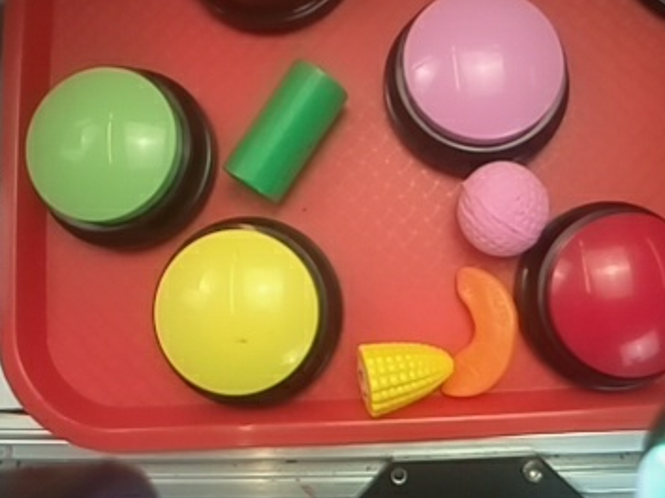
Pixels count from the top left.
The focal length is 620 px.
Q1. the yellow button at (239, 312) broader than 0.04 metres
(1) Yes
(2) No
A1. (1)

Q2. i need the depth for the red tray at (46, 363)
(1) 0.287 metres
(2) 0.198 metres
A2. (1)

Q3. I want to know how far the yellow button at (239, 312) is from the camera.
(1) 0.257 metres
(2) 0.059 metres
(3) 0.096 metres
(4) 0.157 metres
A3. (1)

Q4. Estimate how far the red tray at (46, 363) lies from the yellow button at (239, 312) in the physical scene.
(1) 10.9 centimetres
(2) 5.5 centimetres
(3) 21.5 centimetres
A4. (1)

